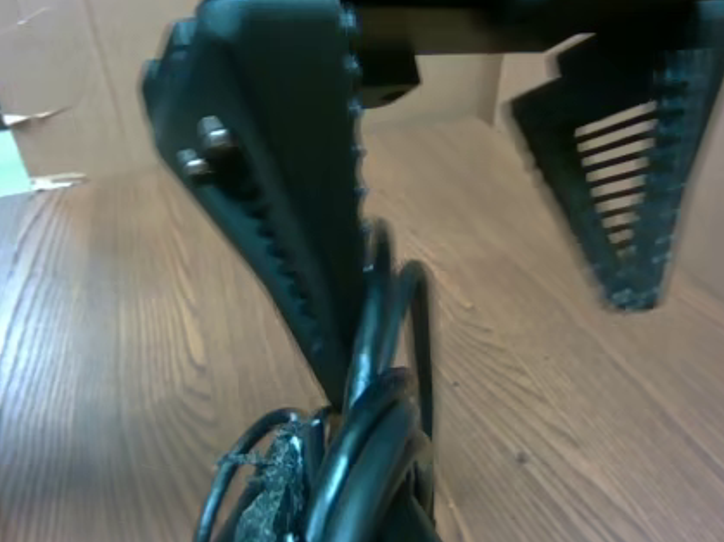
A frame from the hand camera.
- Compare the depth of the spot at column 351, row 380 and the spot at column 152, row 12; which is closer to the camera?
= spot at column 351, row 380
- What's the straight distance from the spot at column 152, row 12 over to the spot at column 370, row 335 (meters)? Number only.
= 0.807
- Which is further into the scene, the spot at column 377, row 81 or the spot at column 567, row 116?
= spot at column 567, row 116
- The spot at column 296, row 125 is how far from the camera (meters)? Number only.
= 0.087
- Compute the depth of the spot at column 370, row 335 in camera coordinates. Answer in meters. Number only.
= 0.098
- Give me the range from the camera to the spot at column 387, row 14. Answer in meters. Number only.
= 0.122
